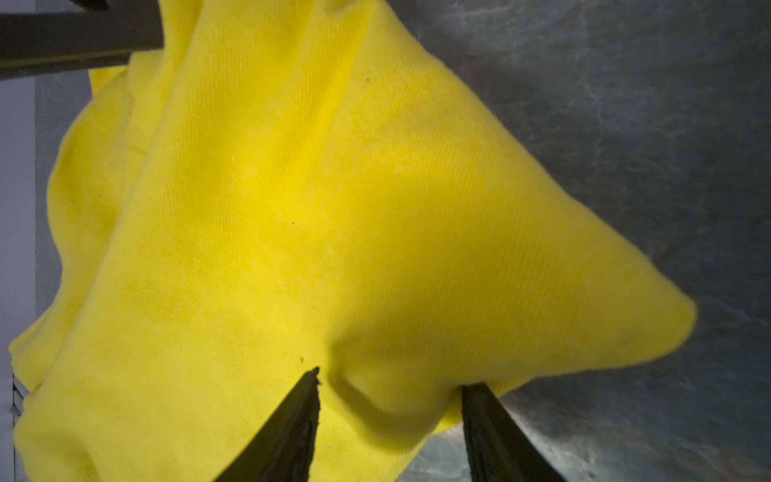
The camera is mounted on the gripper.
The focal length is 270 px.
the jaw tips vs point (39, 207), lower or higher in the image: Lower.
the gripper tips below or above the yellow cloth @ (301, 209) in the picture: Below.
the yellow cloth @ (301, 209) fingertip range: 3 inches.
